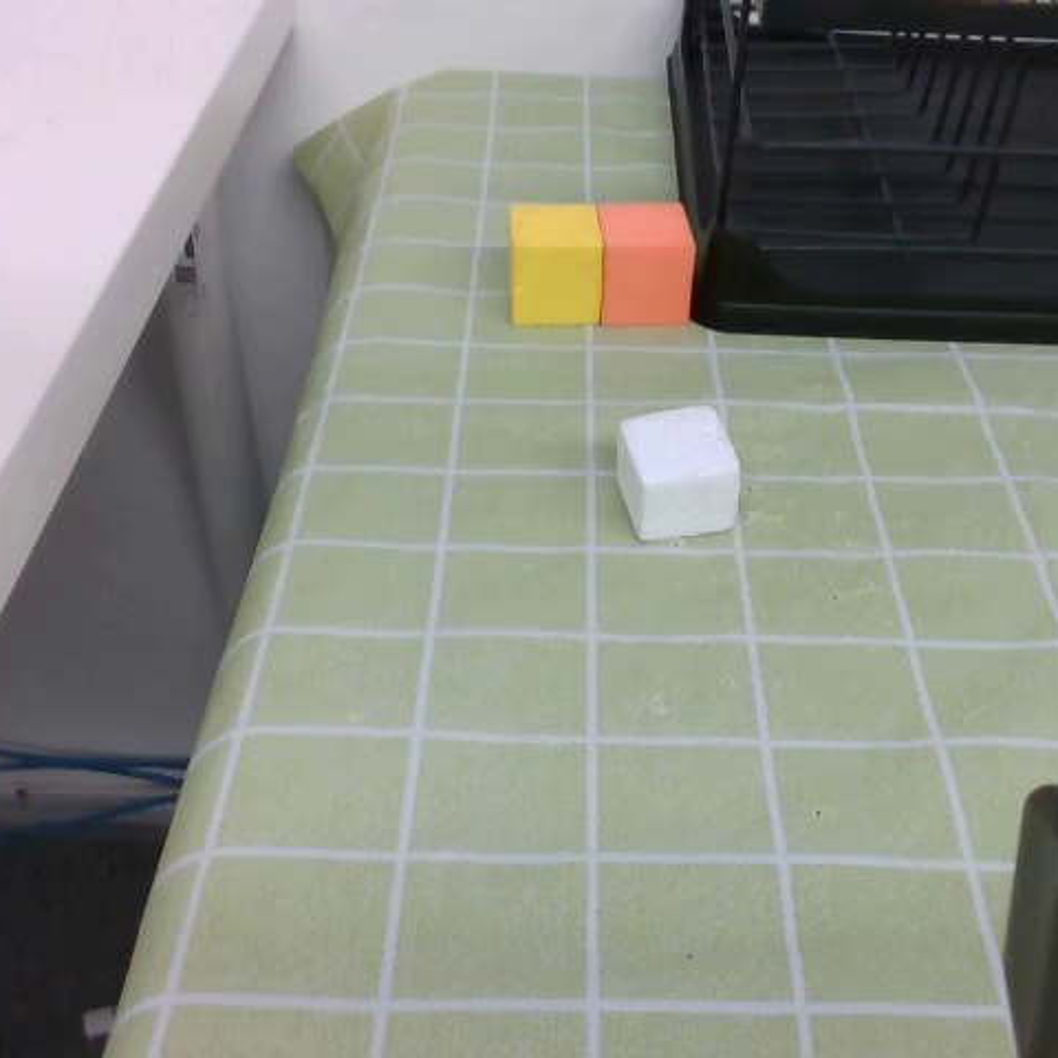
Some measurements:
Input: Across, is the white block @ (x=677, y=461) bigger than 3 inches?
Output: nope
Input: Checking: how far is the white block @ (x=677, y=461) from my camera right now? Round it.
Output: 16 inches
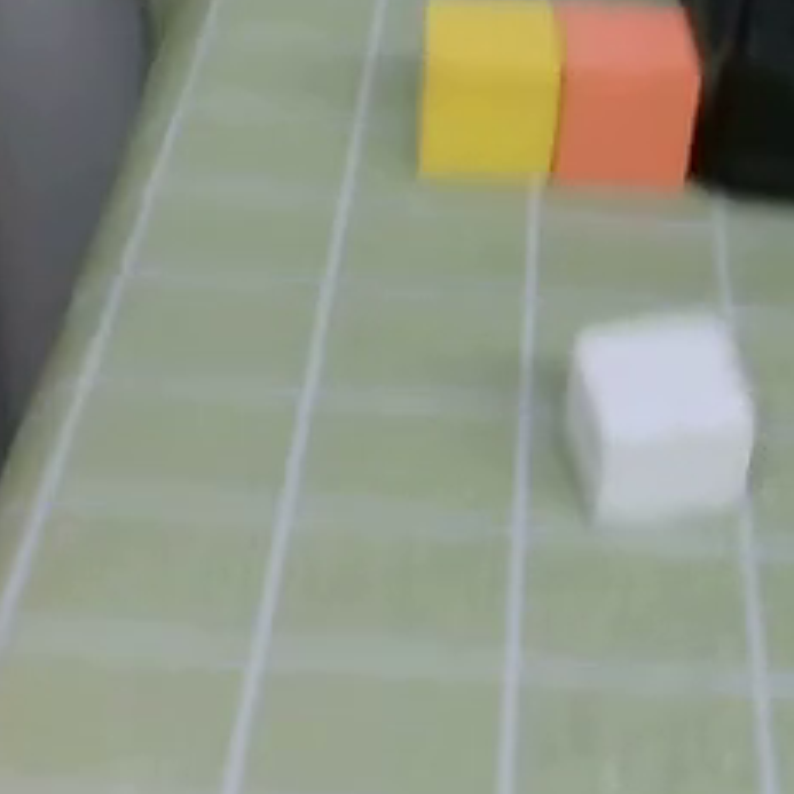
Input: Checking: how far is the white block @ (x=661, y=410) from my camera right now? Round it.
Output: 17 inches
